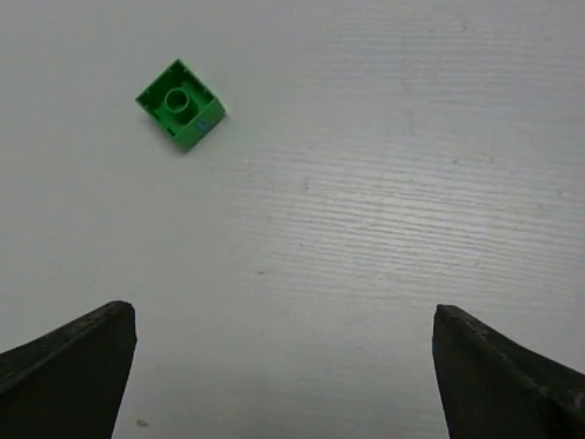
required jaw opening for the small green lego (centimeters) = 3.7
